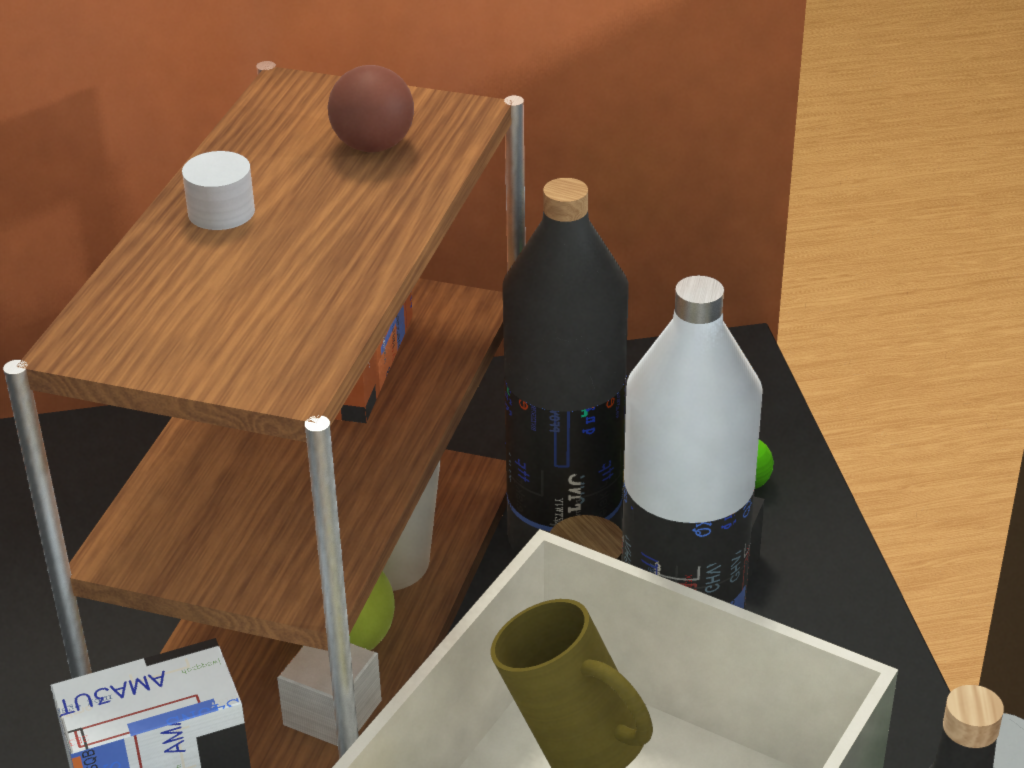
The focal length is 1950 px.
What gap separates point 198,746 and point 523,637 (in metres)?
0.214

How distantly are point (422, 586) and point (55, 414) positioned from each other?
38.9 cm

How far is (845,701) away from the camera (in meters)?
1.250

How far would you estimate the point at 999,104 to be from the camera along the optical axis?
3781 millimetres

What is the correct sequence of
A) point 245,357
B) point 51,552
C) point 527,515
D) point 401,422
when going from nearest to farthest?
point 245,357, point 51,552, point 401,422, point 527,515

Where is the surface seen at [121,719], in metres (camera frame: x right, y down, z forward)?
(-0.224, 0.193, 1.120)

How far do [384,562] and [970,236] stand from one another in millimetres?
2386

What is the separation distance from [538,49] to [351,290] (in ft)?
1.355

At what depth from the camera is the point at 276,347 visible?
1124mm

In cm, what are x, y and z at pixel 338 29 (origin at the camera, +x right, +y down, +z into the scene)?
(-13.0, -26.6, 146.7)

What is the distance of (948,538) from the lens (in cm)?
280.6

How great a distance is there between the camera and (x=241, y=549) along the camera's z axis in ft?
4.036

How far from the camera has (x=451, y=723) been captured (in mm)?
1280

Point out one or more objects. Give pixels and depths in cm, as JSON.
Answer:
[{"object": "cube", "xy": [315, 691], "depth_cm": 129.0}, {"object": "mug", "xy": [570, 687], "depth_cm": 117.1}]

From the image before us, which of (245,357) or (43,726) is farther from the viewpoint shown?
(43,726)

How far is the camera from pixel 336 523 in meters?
1.109

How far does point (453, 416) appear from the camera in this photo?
1.334 metres

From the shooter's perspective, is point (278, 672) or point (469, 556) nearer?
point (278, 672)
